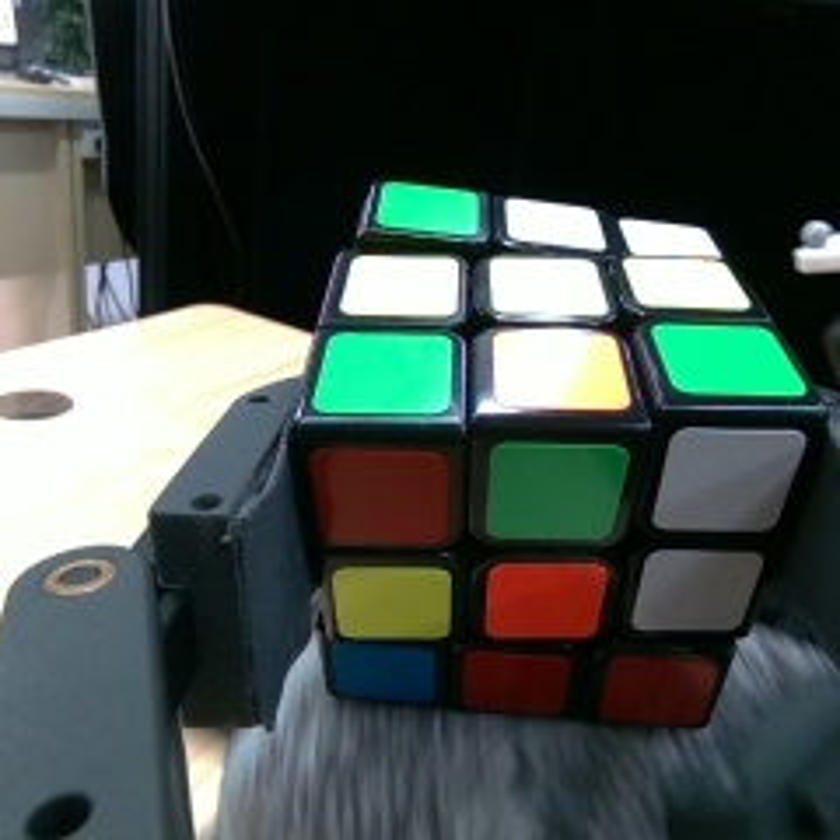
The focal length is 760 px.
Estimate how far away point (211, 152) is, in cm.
147.1
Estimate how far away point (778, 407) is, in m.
0.082
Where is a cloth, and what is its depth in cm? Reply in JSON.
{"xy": [544, 771], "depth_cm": 12.1}
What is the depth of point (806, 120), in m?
1.051
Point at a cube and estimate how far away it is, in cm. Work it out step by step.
Pixel: (544, 463)
Edges: (288, 429), (802, 495)
Span in pixels = sqrt((802 - 288)^2 + (495 - 429)^2) = 518 px
Real span: about 5.9 cm
Distance from the camera = focal length * real span / span in pixels = 760 * 5.9 / 518 = 8.7 cm
